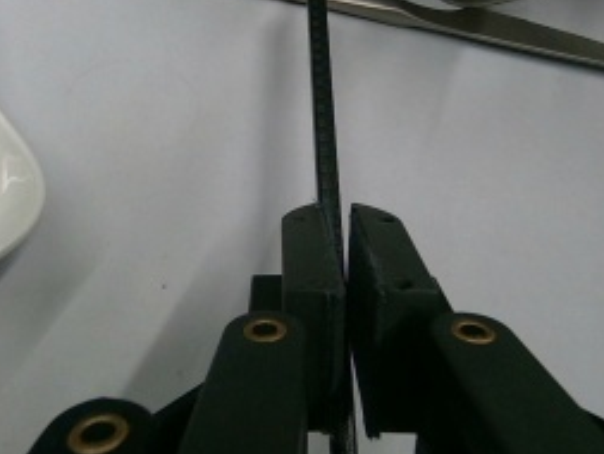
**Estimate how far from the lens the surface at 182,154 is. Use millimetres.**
150

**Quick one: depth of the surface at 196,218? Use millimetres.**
141

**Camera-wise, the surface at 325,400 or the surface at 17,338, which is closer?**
surface at 325,400

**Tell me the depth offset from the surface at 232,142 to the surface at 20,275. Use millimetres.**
-34

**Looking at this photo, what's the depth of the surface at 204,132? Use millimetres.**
156

